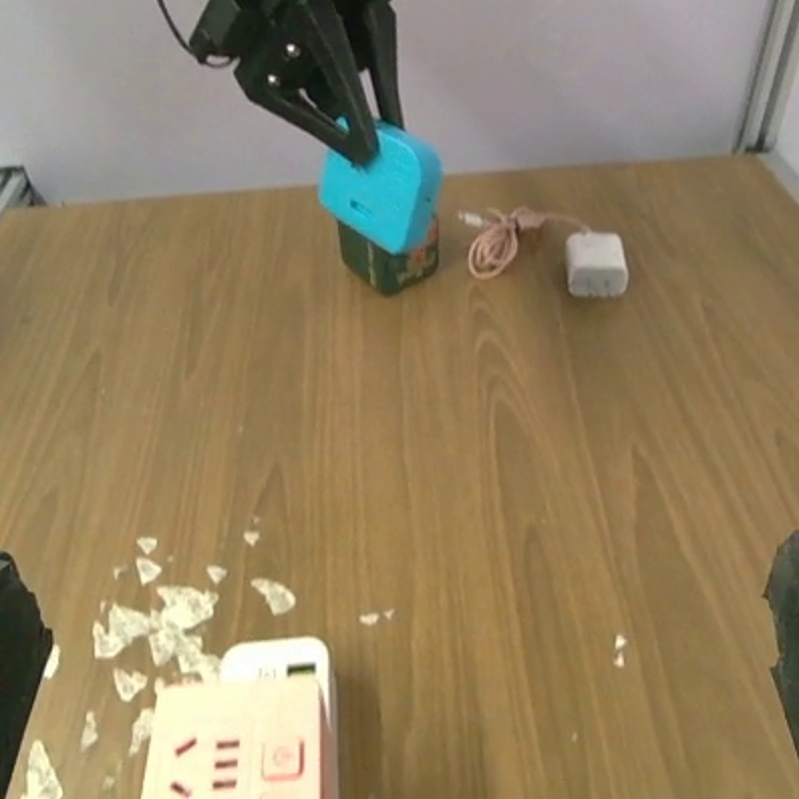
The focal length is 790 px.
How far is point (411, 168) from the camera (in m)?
0.374
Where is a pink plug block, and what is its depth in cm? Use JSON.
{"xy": [234, 743], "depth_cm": 26.8}
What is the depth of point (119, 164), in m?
0.765
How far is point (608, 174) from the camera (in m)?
0.717
